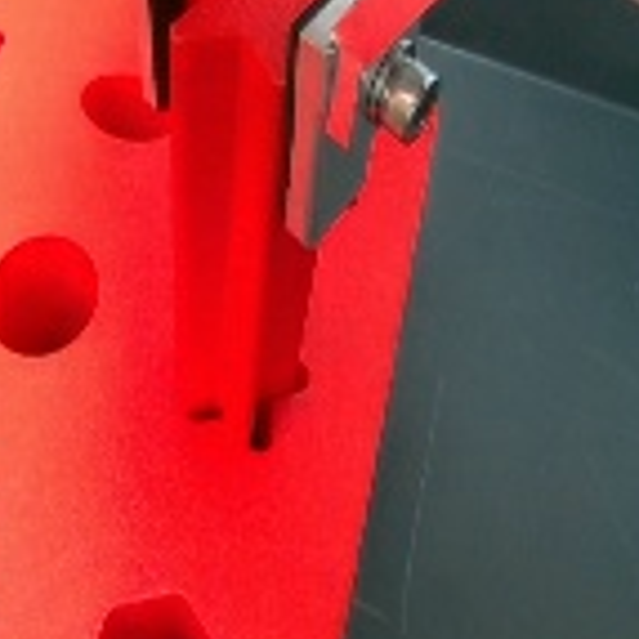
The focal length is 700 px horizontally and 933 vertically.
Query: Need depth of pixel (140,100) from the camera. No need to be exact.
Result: about 261 millimetres
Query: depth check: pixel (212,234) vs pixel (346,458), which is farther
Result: pixel (346,458)
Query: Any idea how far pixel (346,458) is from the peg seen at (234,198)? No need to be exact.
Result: about 79 millimetres
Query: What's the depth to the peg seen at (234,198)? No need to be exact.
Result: about 141 millimetres
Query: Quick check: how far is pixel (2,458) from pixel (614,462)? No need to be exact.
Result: about 212 millimetres
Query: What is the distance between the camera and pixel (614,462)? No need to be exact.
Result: about 272 millimetres
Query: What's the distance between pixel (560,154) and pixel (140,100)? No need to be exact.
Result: about 196 millimetres
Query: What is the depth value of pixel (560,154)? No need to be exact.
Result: about 341 millimetres
